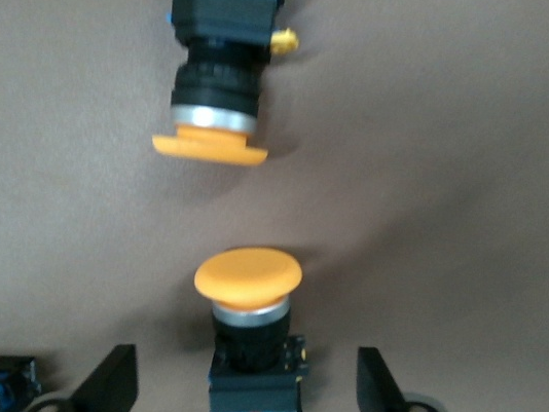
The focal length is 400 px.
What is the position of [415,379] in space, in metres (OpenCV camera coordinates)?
(0.061, 0.075, 0.170)

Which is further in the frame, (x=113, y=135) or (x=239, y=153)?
(x=113, y=135)

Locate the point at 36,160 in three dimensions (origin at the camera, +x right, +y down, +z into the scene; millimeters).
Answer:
(-94, -18, 157)

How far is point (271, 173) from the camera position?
6.14 inches

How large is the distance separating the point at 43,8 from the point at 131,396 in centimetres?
14.7

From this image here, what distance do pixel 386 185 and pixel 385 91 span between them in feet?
0.117

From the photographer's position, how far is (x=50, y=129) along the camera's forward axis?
0.508ft

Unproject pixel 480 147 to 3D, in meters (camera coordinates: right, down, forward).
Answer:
(0.080, -0.023, 0.153)

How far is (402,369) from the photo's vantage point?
16.9 centimetres

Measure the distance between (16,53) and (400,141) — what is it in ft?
0.490

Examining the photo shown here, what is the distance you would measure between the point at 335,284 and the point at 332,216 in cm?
2.9

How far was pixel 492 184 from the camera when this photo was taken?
0.155 meters

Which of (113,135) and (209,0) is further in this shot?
(113,135)

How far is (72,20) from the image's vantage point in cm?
14.8

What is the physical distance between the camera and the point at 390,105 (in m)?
0.151

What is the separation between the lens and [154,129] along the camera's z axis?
0.506 ft

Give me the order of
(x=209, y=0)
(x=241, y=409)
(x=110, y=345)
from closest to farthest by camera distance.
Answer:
(x=209, y=0)
(x=241, y=409)
(x=110, y=345)

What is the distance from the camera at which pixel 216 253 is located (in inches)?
6.37

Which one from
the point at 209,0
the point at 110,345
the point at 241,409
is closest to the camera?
the point at 209,0

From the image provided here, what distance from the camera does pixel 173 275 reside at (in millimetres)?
164

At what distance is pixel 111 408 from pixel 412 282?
0.395 feet

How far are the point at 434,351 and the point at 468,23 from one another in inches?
5.18
